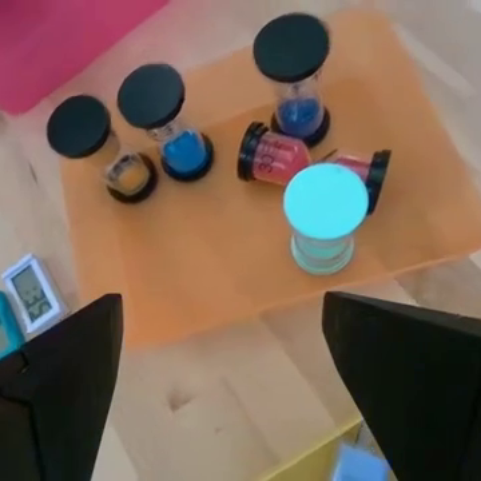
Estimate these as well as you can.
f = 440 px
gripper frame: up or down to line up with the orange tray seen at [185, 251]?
down

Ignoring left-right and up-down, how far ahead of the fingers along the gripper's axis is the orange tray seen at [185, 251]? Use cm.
roughly 23.2 cm

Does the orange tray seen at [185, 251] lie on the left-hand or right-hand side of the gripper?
left

